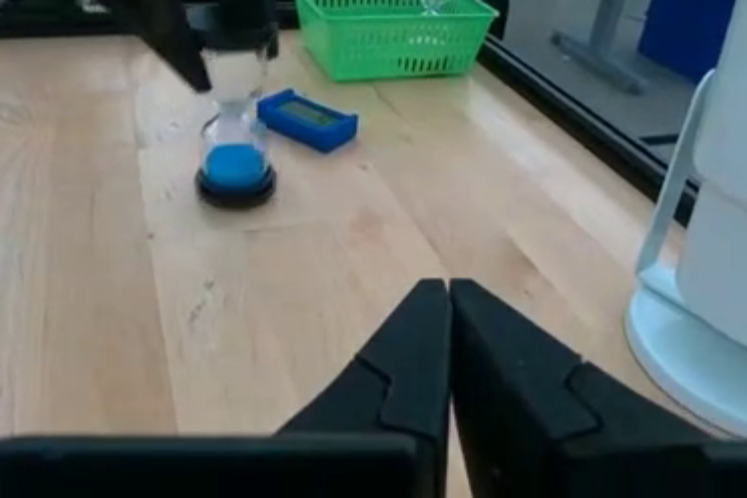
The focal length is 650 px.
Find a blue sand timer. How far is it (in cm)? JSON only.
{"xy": [233, 177], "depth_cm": 35.7}
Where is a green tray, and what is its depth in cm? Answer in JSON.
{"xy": [375, 41], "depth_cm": 50.8}
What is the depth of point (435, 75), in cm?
54.8
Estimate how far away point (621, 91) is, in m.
2.716
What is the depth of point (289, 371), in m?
0.269
